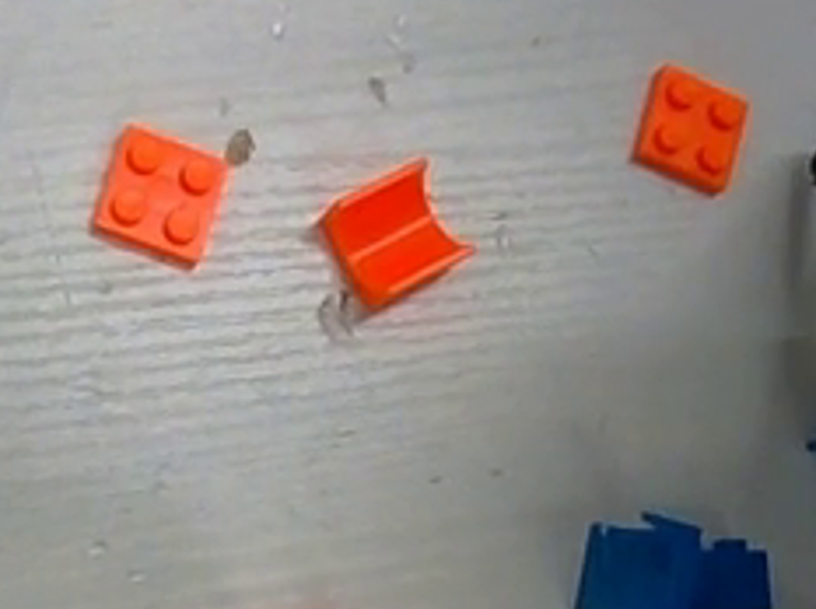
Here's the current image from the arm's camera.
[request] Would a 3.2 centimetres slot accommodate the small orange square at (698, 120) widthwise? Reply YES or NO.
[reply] YES
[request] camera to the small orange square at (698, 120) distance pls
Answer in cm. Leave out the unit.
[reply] 21.9
